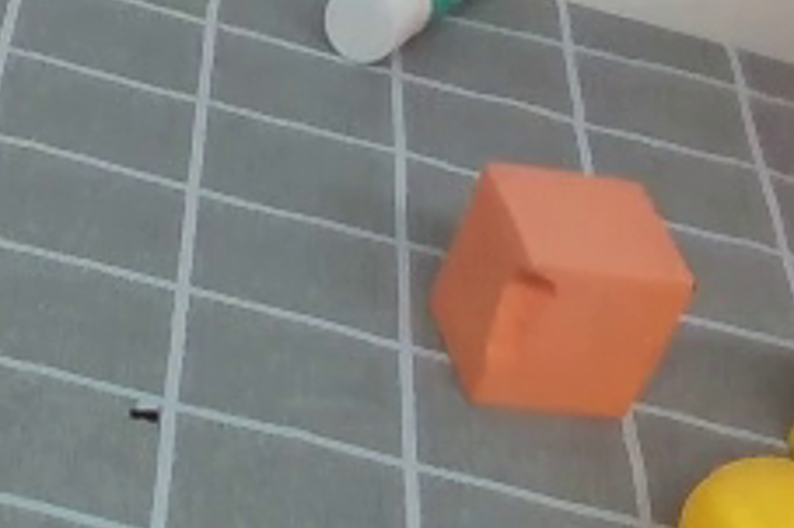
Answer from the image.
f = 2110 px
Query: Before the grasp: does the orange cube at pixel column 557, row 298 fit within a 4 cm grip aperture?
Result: Nope.
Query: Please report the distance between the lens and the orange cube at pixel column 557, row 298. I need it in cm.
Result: 43.4 cm.
